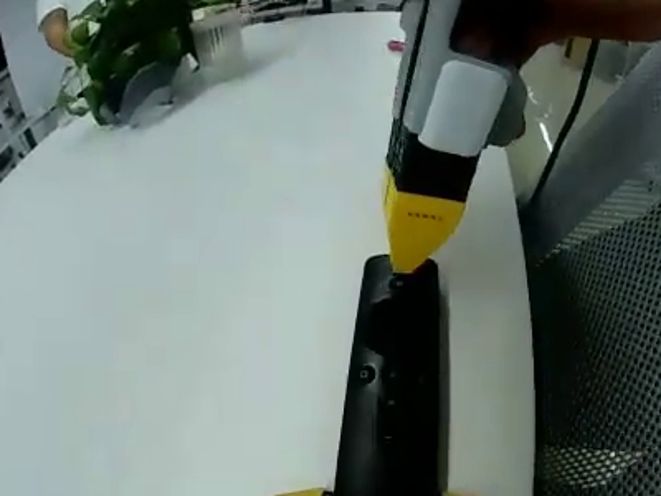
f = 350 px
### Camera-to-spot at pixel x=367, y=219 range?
22.0 cm

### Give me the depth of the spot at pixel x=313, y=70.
49.8 cm

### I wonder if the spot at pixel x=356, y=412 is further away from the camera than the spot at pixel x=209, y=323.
No

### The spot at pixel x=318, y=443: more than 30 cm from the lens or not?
No

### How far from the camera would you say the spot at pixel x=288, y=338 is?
16.5 cm

